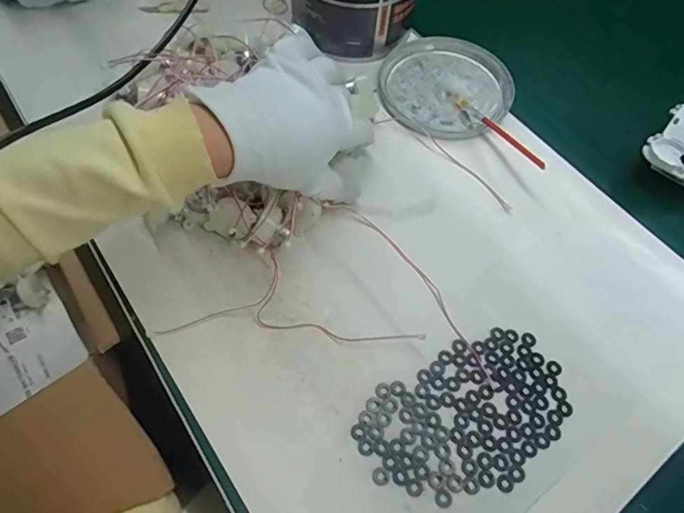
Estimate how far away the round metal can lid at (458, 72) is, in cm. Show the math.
Edges: (377, 87), (515, 88)
Real size ≈ 13.8 cm
Size in pixels = √((515 − 377)² + (88 − 87)²) = 138 px
Focal length ≈ 480 px
Distance = focal length × real size / size in pixels = 480 × 13.8 / 138 = 48.0 cm
